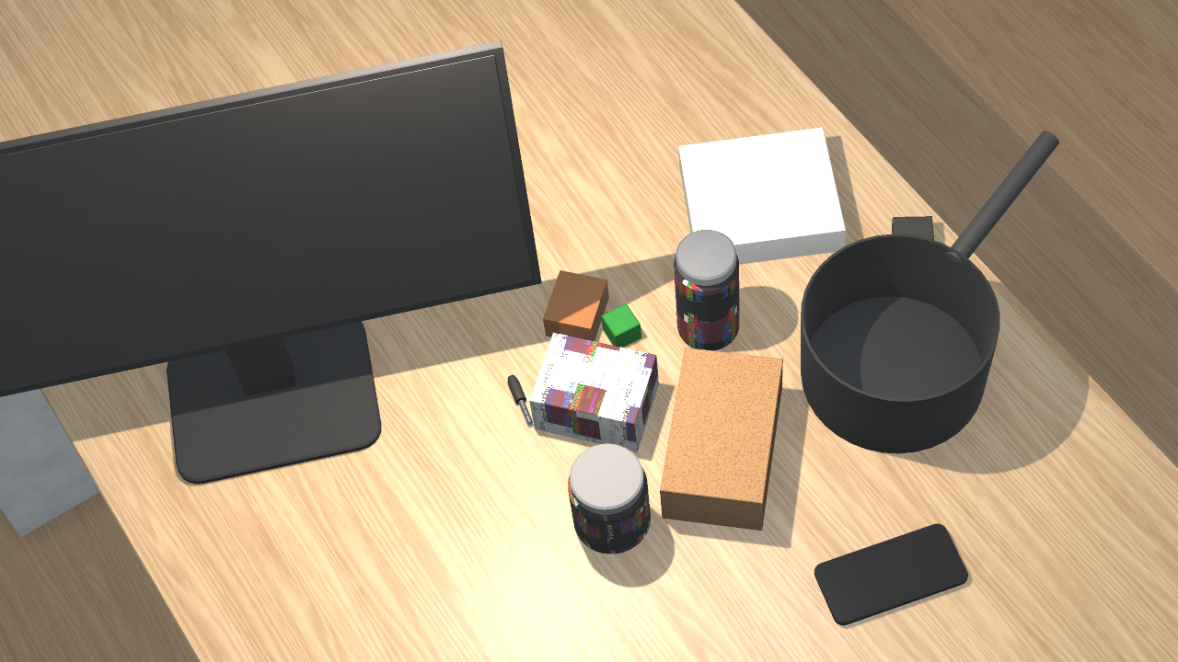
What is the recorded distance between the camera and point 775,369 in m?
2.00

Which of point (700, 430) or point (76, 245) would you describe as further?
point (700, 430)

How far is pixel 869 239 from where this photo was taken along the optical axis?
2014mm

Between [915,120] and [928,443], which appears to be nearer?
[928,443]

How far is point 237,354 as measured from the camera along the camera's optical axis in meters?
2.02

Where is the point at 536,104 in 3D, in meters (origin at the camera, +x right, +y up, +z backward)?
(-0.062, 0.267, -2.284)

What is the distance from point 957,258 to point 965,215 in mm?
1291

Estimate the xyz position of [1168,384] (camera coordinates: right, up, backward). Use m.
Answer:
(0.915, -0.085, -3.066)

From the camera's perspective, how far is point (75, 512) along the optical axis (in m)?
3.08

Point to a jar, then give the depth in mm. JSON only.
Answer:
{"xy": [707, 290], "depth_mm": 1983}

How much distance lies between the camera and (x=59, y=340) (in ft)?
6.29

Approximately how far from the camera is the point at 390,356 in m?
2.12

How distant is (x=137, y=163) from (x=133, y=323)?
0.825 feet

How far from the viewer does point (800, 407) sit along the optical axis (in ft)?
6.72

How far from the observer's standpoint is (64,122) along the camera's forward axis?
2319 millimetres

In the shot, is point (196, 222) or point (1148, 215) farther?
point (1148, 215)

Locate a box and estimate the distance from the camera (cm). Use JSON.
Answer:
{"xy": [721, 439], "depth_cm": 196.2}

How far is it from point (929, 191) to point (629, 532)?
152.2cm

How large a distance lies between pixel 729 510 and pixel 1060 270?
1.42 metres
